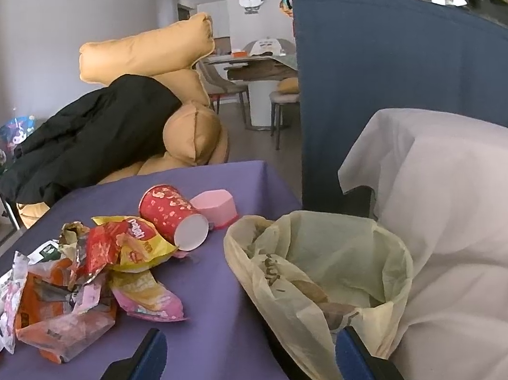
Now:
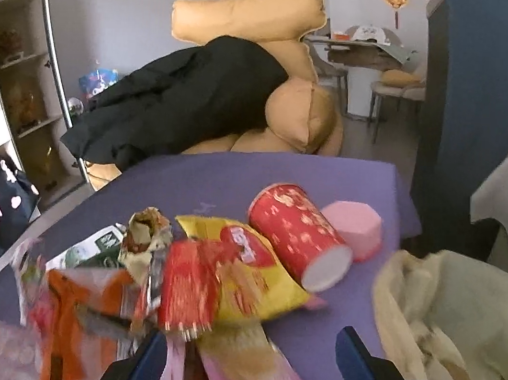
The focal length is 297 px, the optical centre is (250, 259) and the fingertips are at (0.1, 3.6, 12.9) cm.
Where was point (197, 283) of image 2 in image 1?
[104, 244]
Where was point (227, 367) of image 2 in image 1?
[129, 295]
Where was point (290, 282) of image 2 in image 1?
[166, 243]
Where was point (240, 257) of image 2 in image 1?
[134, 235]
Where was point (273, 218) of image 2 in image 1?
[152, 208]
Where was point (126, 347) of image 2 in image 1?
[67, 301]
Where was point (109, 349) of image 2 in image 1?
[57, 308]
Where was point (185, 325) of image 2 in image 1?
[99, 267]
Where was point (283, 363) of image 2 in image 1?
[165, 290]
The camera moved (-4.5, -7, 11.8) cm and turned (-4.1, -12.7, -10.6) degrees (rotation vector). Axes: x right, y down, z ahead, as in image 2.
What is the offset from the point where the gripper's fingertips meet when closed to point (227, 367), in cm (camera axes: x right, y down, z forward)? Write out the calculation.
In image 1: (129, 295)
Lens distortion: small
Without the rotation = (129, 295) rotated by (4.1, 12.7, 10.6) degrees = (198, 257)
Parallax in y = 257 - 367 = -110 px
Pixels from centre = 257 - 259 = -2 px
Depth = (focal length * move down - pixels from centre * move ahead) / parallax = (297 * (-7) - (-2) * 11.8) / (-110) = (-2079 - (-23.6)) / (-110) = -2055.4 / (-110) = 18.7 cm
Right of the camera ~ -1.5 cm
Down from the camera ~ 7.2 cm
Offset = (right, down, depth) - fingertips = (-1.5, 7.2, 18.7) - (0.1, 3.6, 12.9) = (-1.6, 3.6, 5.8) cm
Is that point where the fingertips would close? no
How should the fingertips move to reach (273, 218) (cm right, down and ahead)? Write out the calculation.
In image 1: (152, 208)
Lens distortion: too large to triangulate
Depth ~ 24.7 cm
Right of the camera = (x - centre x) * depth / focal length = (273 - 250) * 24.7 / 297 = 1.9 cm
Down from the camera = (y - centre y) * depth / focal length = (218 - 259) * 24.7 / 297 = -3.4 cm
Offset = (right, down, depth) - fingertips = (1.9, -3.4, 24.7) - (0.1, 3.6, 12.9) = (1.8, -7.0, 11.8) cm
Is that point where the fingertips would close? no
